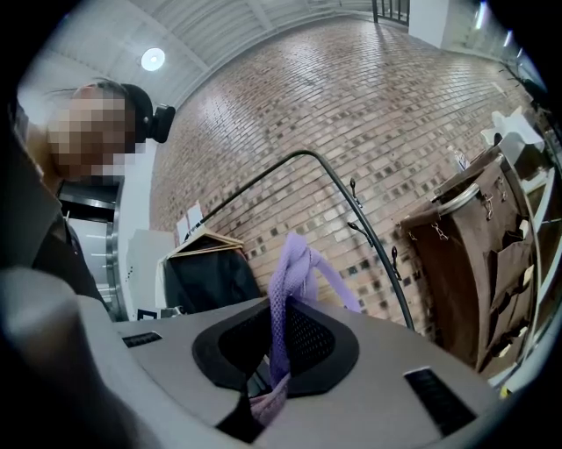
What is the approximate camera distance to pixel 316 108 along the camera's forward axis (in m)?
0.81

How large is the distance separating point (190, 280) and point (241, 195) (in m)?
0.64

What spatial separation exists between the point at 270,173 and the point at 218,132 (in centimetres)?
96.1

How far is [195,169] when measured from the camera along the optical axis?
1261mm

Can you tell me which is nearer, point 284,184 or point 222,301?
point 222,301

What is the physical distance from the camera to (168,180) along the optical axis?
5.105 feet

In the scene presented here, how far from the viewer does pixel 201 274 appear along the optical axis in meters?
0.61

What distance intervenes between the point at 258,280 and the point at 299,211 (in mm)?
499

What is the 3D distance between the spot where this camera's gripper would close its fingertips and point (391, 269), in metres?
0.46

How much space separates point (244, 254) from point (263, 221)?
26.4 cm

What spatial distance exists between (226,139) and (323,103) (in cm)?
91.8

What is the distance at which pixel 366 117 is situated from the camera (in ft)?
2.17

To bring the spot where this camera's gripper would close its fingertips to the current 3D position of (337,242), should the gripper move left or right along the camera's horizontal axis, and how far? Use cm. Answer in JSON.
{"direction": "right", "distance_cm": 29.9}

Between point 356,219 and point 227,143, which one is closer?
point 356,219

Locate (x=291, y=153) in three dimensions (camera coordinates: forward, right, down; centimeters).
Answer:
(57.9, 4.8, -32.5)

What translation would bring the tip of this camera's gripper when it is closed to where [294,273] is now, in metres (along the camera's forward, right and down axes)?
(-0.005, 0.017, -0.013)

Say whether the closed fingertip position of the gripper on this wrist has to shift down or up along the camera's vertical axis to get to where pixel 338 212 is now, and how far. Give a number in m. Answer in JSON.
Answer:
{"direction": "up", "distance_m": 0.110}

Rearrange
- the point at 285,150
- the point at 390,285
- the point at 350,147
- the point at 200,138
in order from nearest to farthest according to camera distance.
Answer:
the point at 390,285 → the point at 350,147 → the point at 285,150 → the point at 200,138

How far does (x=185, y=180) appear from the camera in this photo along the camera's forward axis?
1.32m

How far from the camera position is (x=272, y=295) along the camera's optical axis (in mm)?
93

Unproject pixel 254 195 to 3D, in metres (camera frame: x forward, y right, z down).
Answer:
(0.893, -0.189, -0.188)

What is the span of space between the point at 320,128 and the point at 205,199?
3.575 ft

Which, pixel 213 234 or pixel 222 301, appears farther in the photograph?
pixel 213 234

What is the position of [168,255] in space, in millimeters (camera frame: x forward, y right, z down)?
(555, -586, 167)

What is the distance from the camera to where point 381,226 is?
0.59 m

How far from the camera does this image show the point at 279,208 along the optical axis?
80.9 cm

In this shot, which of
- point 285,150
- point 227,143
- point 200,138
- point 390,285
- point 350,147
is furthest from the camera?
point 200,138
